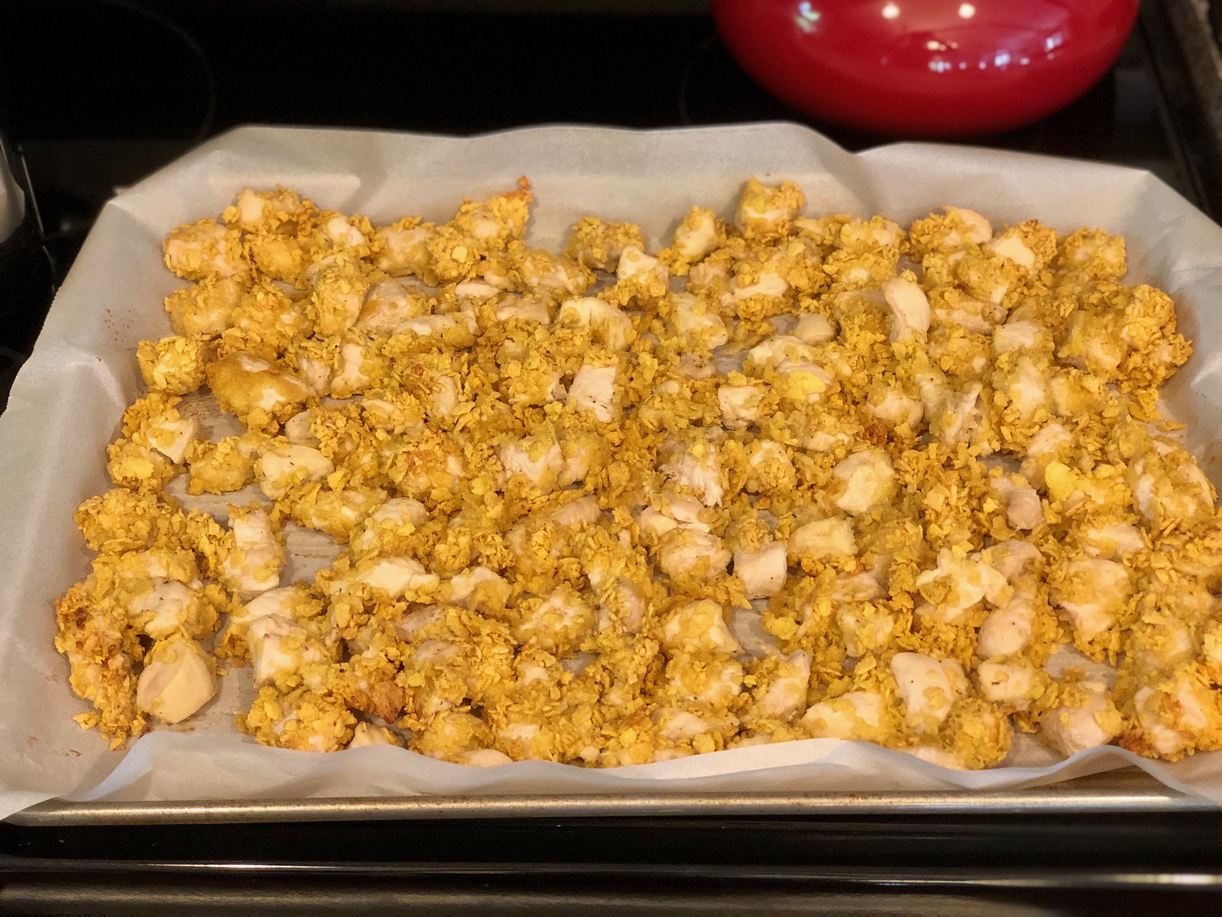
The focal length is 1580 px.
* **point (282, 510) → the white chicken chunk at (959, 585) length:** 0.277 m
* **foreground pick, point (1219, 481) vs the metal baking tray:** the metal baking tray
* **the white chicken chunk at (959, 585) camera range:** 0.609 m
* **lens-to-point (1190, 133) distance:** 0.805 m
* **point (282, 510) distance from viewpoint:** 0.655 m
* **point (24, 294) depth estimate:** 0.741 m
